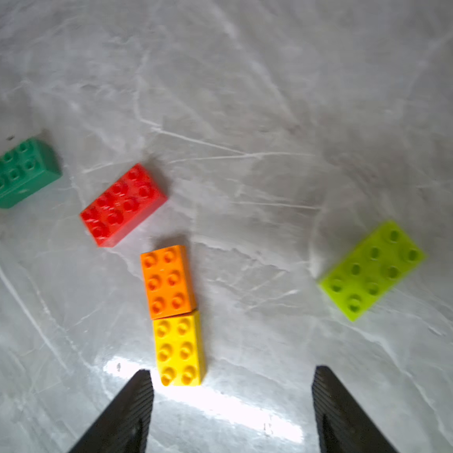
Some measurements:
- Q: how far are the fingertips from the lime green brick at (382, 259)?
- 13.9 centimetres.
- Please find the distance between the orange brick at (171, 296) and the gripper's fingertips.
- 11.2 centimetres.
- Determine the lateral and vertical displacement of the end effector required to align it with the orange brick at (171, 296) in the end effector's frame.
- Left: 4.2 centimetres and down: 4.0 centimetres.
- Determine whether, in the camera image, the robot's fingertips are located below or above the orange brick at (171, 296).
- Below.
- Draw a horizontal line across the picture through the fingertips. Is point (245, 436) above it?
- No.
